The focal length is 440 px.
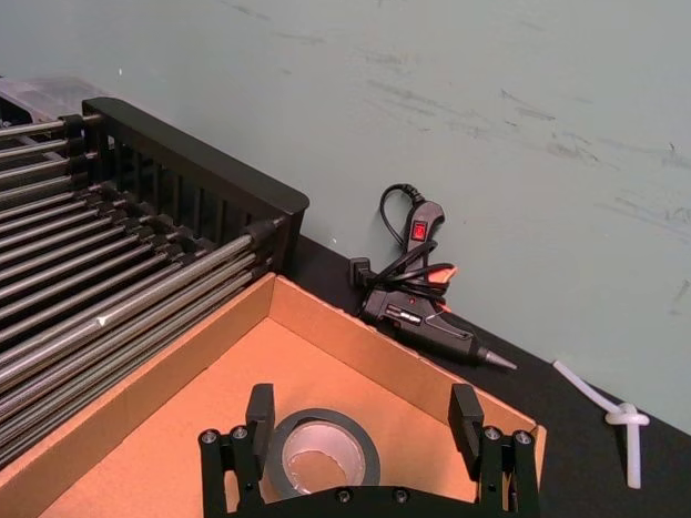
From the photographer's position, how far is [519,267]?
0.336 m

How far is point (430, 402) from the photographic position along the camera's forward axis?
282 millimetres

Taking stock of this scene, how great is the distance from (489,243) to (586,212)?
71mm

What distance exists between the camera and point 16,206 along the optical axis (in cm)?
34.3

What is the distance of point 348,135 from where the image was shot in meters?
0.364

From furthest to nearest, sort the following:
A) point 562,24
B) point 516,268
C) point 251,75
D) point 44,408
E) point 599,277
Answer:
1. point 251,75
2. point 516,268
3. point 599,277
4. point 562,24
5. point 44,408

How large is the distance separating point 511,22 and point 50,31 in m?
0.508

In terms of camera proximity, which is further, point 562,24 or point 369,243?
point 369,243

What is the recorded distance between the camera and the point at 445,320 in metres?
0.330

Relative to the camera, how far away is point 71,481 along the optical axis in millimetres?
201

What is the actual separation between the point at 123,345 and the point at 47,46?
481 millimetres

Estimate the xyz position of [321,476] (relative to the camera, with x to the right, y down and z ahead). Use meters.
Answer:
(-0.013, 0.119, 0.236)

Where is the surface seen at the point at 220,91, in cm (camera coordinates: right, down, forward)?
(-11.8, -15.8, 41.4)

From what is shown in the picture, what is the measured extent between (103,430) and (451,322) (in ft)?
0.780

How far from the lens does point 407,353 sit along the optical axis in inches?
10.91

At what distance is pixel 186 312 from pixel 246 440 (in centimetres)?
11.9

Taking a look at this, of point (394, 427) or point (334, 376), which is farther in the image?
point (334, 376)

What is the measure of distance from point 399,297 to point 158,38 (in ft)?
1.132

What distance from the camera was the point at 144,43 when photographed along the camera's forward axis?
43.8 cm

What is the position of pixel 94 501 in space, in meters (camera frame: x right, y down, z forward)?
(-0.117, 0.113, 0.200)

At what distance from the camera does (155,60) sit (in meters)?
0.439

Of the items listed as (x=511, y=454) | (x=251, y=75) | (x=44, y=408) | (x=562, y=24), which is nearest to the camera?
(x=511, y=454)

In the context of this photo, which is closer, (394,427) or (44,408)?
(44,408)
